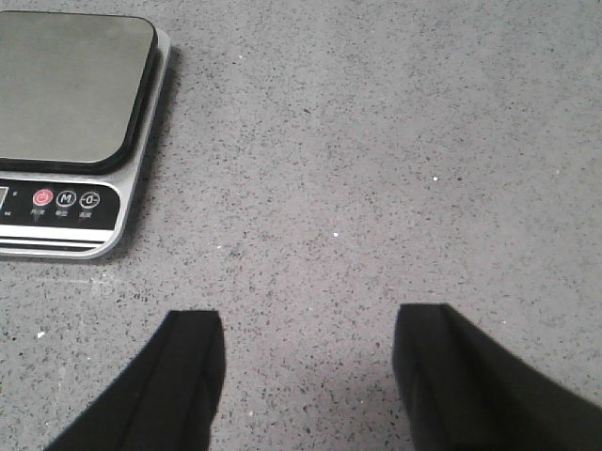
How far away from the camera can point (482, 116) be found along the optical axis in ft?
1.211

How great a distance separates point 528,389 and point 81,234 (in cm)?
26.2

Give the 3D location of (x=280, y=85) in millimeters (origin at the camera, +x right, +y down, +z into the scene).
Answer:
(-14, -106, 380)

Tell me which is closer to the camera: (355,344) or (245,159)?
(355,344)

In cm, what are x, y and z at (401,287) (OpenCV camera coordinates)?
(6.5, 4.6, 29.1)

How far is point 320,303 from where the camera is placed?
284 mm

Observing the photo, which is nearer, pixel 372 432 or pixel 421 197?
pixel 372 432

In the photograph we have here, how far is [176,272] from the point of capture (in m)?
0.291

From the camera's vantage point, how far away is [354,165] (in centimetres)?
34.0

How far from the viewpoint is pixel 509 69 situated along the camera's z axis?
1.306 ft

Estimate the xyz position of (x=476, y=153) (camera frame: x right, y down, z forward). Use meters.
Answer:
(0.134, -0.046, 0.349)

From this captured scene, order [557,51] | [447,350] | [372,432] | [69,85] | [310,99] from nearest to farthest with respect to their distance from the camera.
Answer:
[447,350], [372,432], [69,85], [310,99], [557,51]

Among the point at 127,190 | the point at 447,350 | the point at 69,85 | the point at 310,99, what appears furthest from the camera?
the point at 310,99

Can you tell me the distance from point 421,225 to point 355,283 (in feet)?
0.211

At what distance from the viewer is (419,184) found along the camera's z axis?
1.092 feet

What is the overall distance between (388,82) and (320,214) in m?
0.143

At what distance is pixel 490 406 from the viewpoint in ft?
0.271

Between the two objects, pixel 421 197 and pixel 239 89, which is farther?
pixel 239 89

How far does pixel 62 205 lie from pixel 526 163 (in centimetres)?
32.1

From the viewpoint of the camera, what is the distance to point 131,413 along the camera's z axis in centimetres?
7.6

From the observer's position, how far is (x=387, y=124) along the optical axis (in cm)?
36.1

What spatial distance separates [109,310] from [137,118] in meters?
0.132

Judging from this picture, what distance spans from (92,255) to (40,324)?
0.162ft
